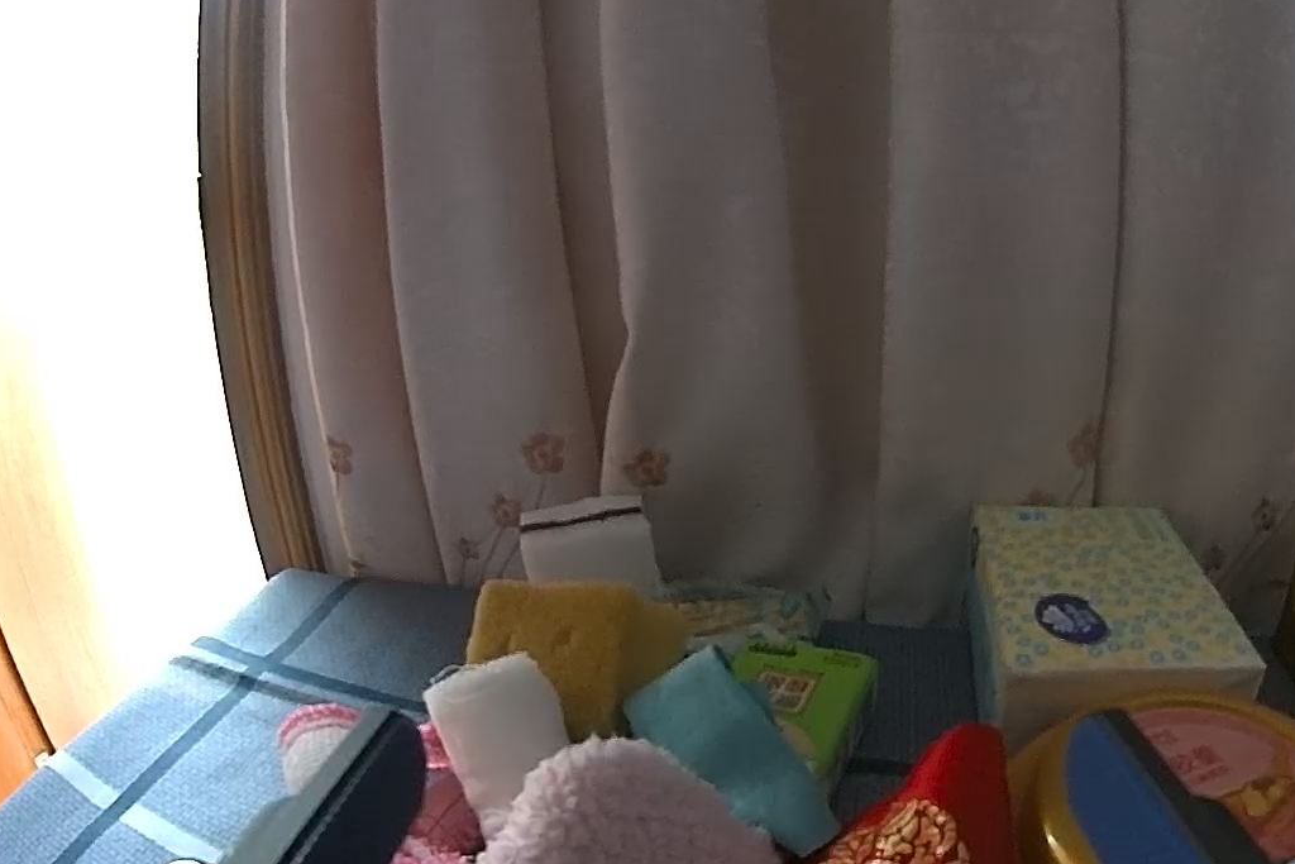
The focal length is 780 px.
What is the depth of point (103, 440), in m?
0.731
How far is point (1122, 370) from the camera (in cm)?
29.8
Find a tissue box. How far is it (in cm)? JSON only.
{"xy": [1107, 629], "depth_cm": 22.8}
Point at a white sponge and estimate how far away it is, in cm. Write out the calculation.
Pixel: (587, 536)
Edge pixels: (520, 543), (653, 543)
Span in pixels = 653 - 520 = 133 px
True span: about 5.3 cm
Depth = focal length * true span / span in pixels = 780 * 5.3 / 133 = 31.1 cm
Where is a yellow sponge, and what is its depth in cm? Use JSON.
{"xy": [563, 643], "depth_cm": 22.2}
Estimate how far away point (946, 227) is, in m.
0.272
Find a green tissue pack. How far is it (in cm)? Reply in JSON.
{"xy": [810, 687], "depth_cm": 25.0}
